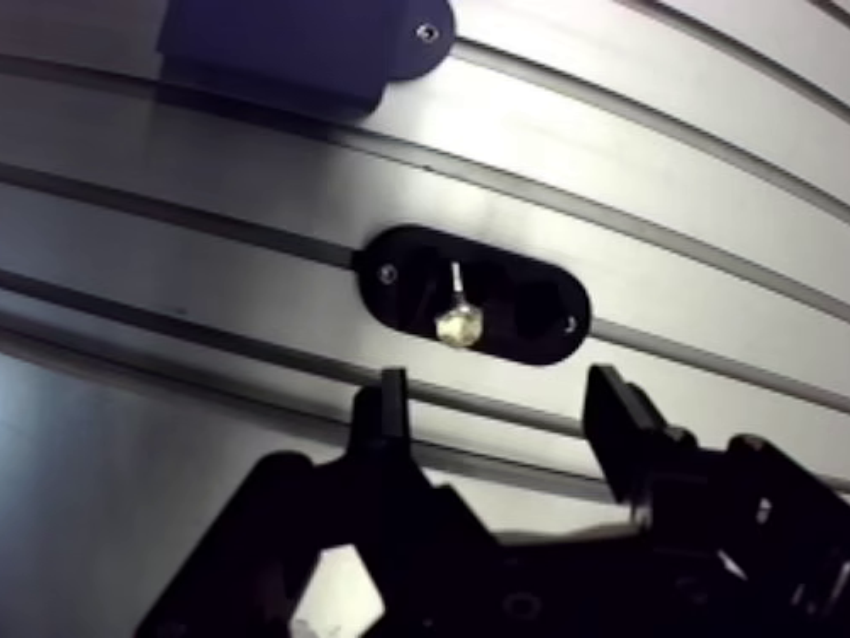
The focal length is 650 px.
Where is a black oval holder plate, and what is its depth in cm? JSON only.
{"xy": [530, 296], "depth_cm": 26.0}
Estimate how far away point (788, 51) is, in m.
0.25
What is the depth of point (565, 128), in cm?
26.4
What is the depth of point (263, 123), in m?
0.26
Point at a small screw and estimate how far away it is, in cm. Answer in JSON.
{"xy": [426, 31], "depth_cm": 24.4}
